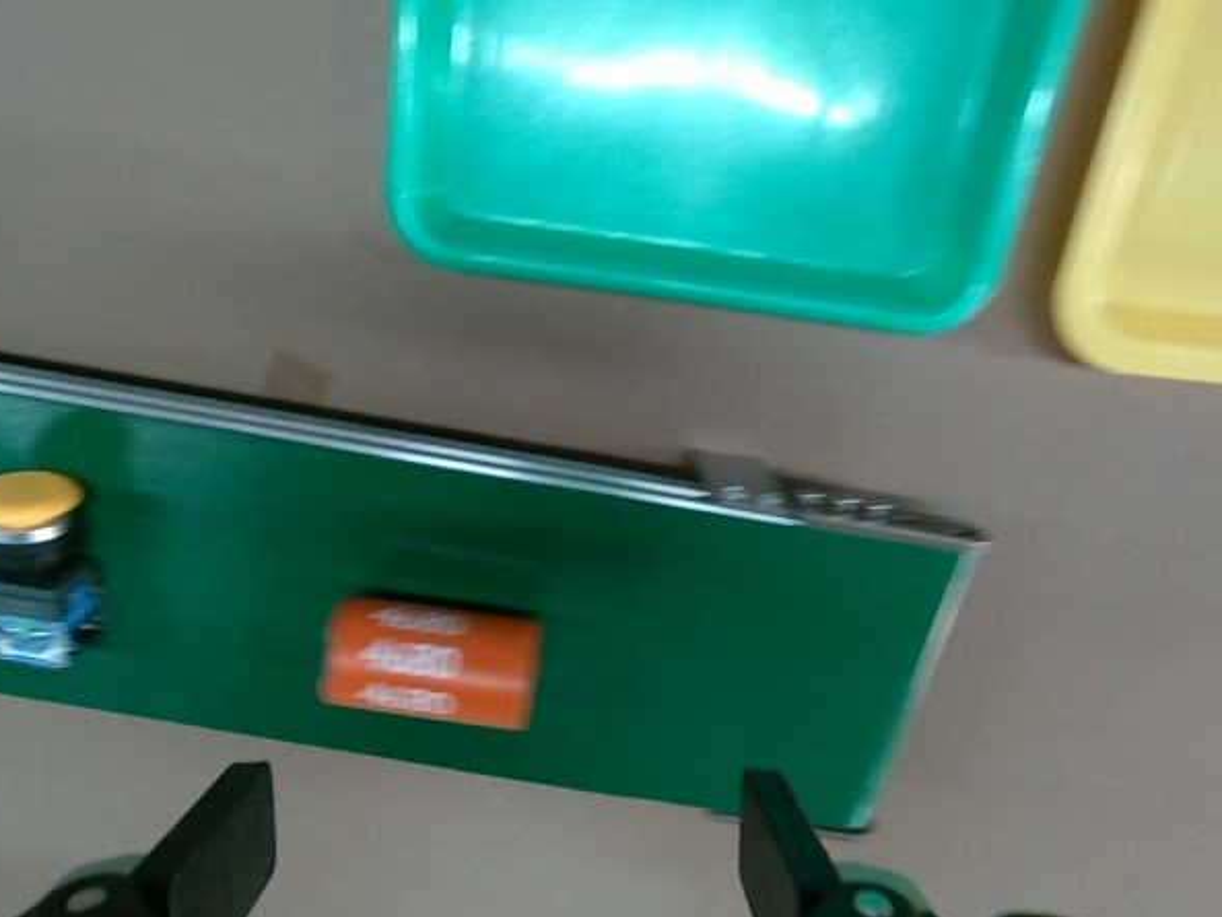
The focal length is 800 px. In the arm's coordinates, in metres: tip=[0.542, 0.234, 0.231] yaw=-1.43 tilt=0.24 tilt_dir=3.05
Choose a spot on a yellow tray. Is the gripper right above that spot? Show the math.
Yellow tray: pixel (1136, 303)
Where the gripper would land: (558, 506)
Gap right in the image ~ 0.251 m
Gap up in the image ~ 0.072 m
Image right, in the arm's axes = (cos(yaw), sin(yaw)) = (cos(-1.43), sin(-1.43)) = (0.140, -0.990)
Image up, in the arm's axes = (-sin(yaw), cos(yaw)) = (0.990, 0.140)
Move = gap right * image right + gap up * image up = 0.251 * (0.140, -0.990) + 0.072 * (0.990, 0.140) = (0.106, -0.238) m
New position = tip + move = (0.542, 0.234) + (0.106, -0.238) = (0.648, -0.004) m
Distance to move = sqrt(0.106**2 + (-0.238)**2) = 0.261 m
Lined up (within 0.02 m)? 0.261 >= 0.02, so no
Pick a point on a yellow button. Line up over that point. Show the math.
Yellow button: pixel (29, 499)
Where the gripper would land: (558, 506)
Gap right in the image ~ -0.210 m
Gap up in the image ~ 0.006 m
Image right, in the arm's axes = (cos(yaw), sin(yaw)) = (cos(-1.43), sin(-1.43)) = (0.140, -0.990)
Image up, in the arm's axes = (-sin(yaw), cos(yaw)) = (0.990, 0.140)
Move = gap right * image right + gap up * image up = -0.210 * (0.140, -0.990) + 0.006 * (0.990, 0.140) = (-0.023, 0.209) m
New position = tip + move = (0.542, 0.234) + (-0.023, 0.209) = (0.519, 0.443) m
Distance to move = sqrt((-0.023)**2 + 0.209**2) = 0.210 m
Lined up already (within 0.02 m)? 0.210 >= 0.02, so no
